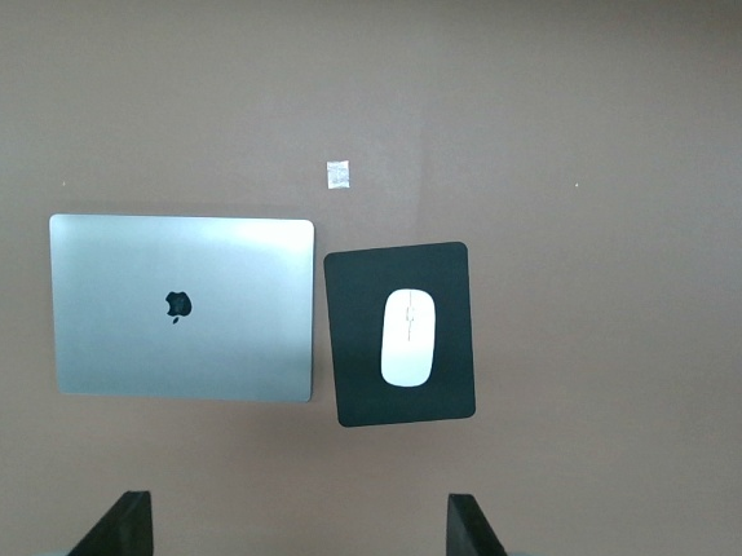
How far must the jaws travel forward to reach the level of the white mouse? Measure in inches. Roughly is fine. Answer: 17
left or right to line up w/ the white mouse? Answer: right
